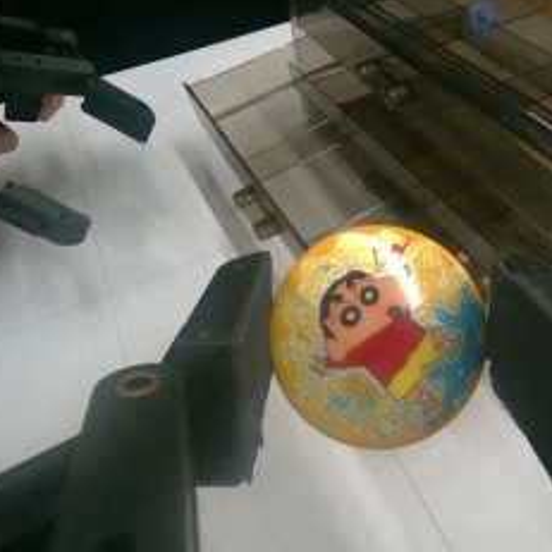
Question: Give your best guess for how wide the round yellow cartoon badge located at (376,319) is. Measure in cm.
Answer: Best guess: 3.6 cm.

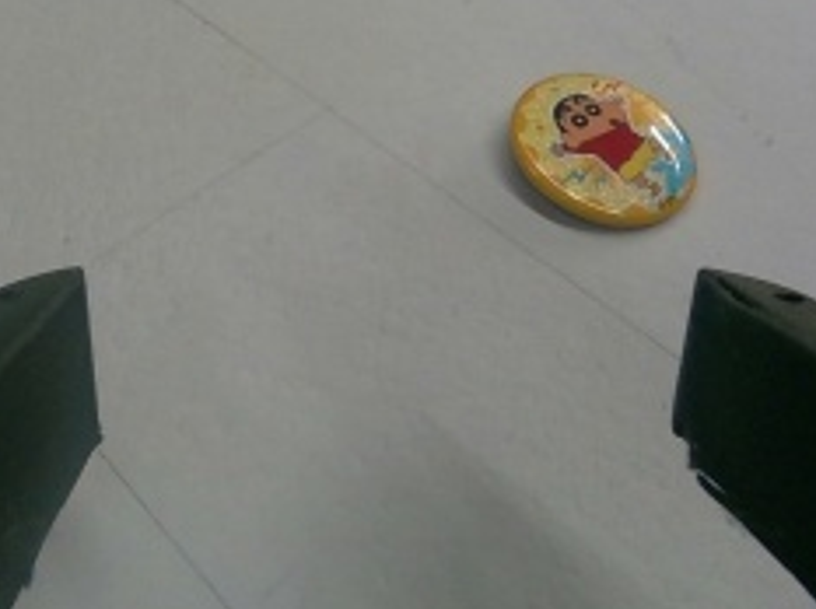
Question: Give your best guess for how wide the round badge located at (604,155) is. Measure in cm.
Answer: Best guess: 4.3 cm.

